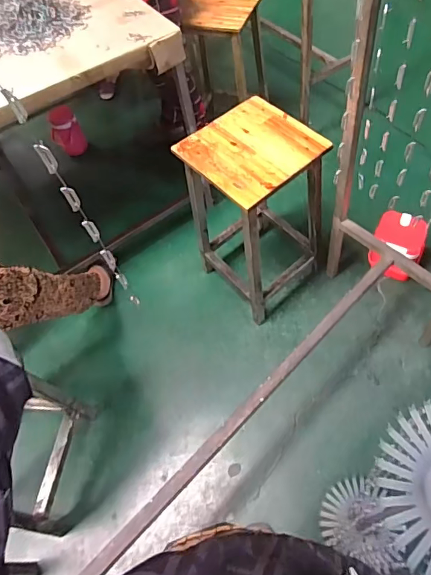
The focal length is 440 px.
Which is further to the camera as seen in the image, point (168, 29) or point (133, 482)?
point (133, 482)

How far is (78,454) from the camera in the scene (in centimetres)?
143.0

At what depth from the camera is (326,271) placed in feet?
5.123

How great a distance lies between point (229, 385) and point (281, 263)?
0.466 meters

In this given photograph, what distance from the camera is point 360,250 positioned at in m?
1.499

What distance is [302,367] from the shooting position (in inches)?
56.03

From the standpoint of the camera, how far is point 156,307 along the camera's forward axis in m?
1.612

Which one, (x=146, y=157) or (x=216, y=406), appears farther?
(x=146, y=157)

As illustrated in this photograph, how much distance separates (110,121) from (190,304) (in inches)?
47.32

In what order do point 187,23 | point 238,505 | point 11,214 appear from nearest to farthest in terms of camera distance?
point 238,505
point 187,23
point 11,214

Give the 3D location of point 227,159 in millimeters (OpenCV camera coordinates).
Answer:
(31, -327, 1069)

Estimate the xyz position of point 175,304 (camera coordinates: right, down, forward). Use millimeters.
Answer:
(-136, 45, 1613)

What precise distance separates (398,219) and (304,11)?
808mm

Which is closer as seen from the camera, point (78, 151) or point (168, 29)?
point (168, 29)

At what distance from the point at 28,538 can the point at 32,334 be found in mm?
559

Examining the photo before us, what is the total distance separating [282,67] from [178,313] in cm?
157.2

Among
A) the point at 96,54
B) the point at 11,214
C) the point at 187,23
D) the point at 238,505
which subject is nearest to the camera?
the point at 96,54

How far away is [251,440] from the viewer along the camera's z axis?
4.502ft

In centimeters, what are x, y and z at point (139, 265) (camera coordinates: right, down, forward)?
(-27.9, -9.6, 170.0)

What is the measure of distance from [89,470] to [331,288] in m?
0.924

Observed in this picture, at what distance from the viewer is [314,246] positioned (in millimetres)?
1418

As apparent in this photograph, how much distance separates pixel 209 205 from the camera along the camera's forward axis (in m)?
1.785

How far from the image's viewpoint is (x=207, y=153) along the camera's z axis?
1.082m
